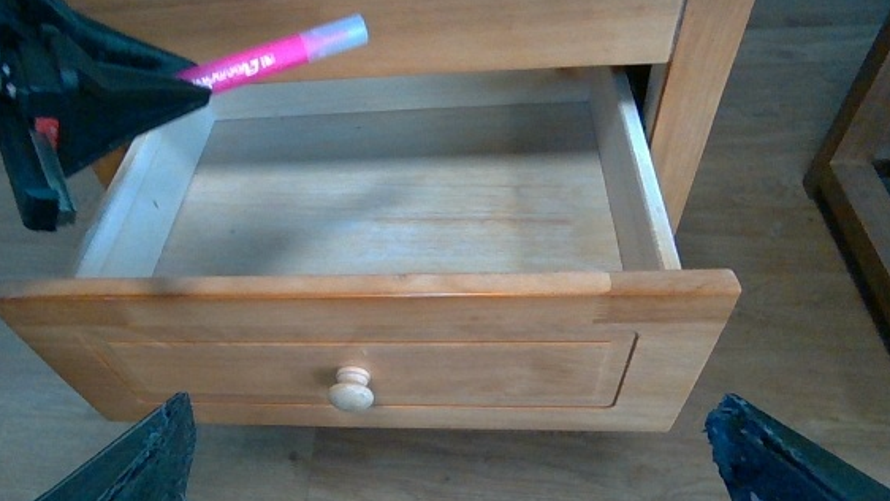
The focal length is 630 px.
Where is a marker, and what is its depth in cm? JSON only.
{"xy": [279, 53], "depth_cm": 28.9}
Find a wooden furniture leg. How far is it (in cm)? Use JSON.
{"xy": [849, 181], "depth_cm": 74.2}
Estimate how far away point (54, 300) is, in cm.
31.7
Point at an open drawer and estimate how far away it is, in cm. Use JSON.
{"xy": [358, 324], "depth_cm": 31.5}
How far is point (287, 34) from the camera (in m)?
0.380
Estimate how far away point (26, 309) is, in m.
0.326
